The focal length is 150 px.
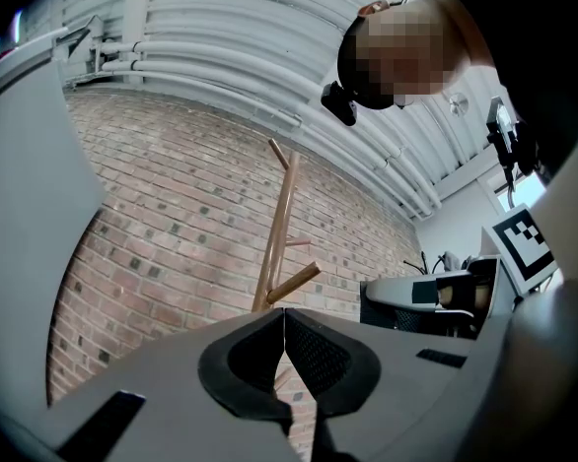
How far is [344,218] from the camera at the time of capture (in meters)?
0.962

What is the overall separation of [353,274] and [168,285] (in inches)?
33.66

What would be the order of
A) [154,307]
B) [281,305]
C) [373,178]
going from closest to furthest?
[154,307] < [281,305] < [373,178]

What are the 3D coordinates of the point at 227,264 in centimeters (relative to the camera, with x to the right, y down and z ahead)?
(-22.4, 12.1, 50.7)

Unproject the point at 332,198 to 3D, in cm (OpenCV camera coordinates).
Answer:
(30.2, -22.6, 99.9)

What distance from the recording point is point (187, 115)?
73.9cm

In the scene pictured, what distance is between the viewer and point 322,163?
117.0cm

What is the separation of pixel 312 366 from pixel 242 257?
514mm

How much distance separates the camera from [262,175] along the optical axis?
78.2 centimetres

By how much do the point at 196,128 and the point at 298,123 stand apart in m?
0.709

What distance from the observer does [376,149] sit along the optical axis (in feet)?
3.597

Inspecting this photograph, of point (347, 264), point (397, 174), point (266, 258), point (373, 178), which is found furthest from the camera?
point (373, 178)

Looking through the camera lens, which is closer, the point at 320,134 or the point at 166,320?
the point at 166,320

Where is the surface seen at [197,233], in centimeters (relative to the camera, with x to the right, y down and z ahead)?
(-33.9, 0.9, 50.0)

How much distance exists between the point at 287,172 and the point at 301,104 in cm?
91.4

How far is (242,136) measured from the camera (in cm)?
86.6

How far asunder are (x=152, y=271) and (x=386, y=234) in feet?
4.993

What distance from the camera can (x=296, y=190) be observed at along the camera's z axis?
0.857 meters

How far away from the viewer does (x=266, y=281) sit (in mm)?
218

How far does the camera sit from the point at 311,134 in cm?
106.5

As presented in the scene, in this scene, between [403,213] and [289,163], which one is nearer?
[289,163]

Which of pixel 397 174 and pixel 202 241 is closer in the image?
pixel 202 241

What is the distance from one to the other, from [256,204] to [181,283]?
0.451 m
